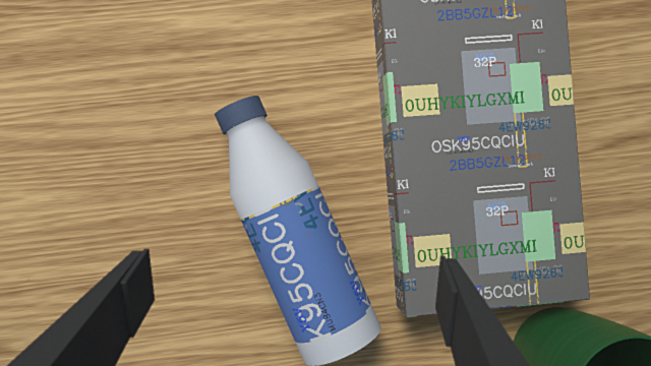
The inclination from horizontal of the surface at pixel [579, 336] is 89°.
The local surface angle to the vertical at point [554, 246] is 90°.
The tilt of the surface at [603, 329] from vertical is 1°.
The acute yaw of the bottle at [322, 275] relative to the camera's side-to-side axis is 66°.
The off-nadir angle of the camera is 4°.
